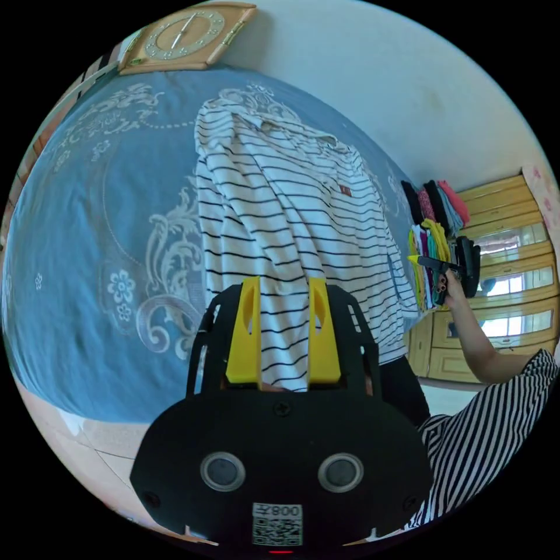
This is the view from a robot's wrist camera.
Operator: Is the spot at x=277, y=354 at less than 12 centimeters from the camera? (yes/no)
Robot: No.
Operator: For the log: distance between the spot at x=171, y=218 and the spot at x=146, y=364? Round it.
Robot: Straight line: 24 centimeters.
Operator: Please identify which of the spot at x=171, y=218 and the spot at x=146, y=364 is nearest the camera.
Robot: Looks like the spot at x=146, y=364.
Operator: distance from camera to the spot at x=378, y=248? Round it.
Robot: Close to 52 centimeters.
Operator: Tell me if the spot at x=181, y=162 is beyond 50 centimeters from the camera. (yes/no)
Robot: No.
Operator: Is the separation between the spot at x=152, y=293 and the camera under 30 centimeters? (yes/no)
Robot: Yes.
